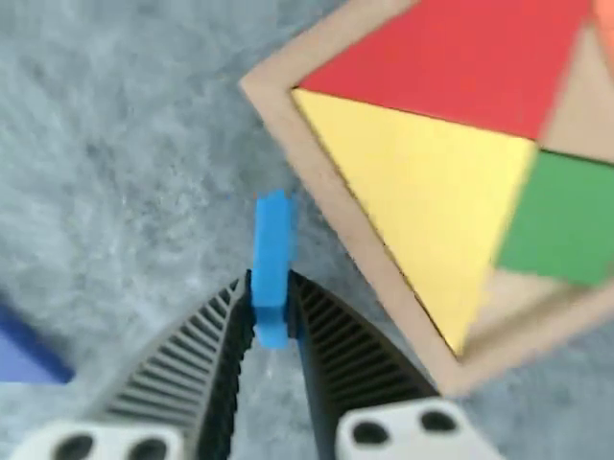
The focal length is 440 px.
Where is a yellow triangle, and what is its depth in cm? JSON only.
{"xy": [436, 184], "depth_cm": 11.3}
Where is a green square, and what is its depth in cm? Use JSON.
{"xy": [559, 237], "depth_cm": 11.8}
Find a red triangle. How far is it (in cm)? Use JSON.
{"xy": [476, 62], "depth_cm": 10.5}
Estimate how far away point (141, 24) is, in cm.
11.0
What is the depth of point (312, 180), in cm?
11.2
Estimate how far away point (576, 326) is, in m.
0.126
